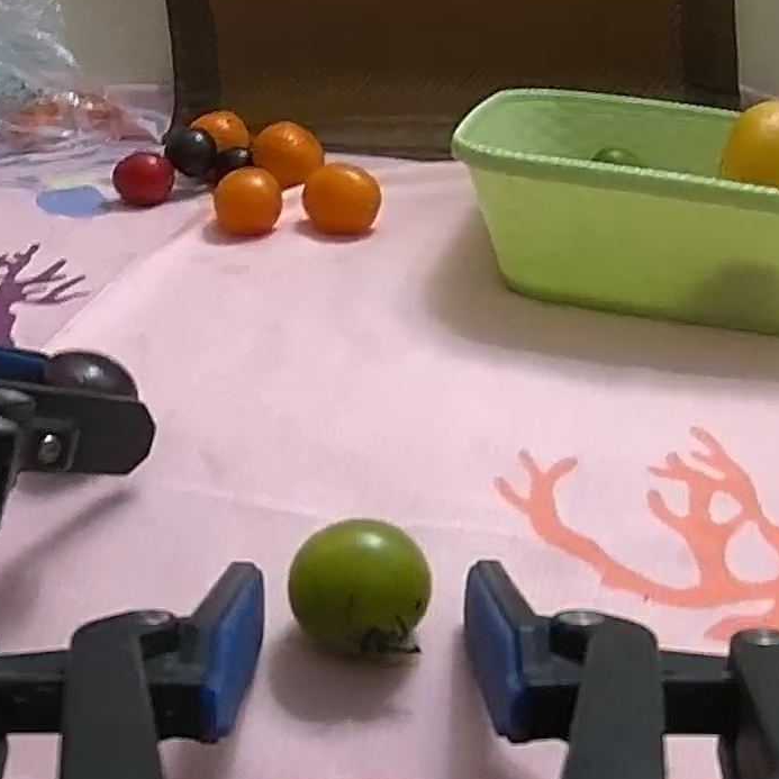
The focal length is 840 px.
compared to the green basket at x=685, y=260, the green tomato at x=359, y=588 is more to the left in this shot.
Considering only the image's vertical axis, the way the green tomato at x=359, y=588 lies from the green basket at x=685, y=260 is down.
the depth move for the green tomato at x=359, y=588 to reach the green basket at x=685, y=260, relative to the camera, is farther
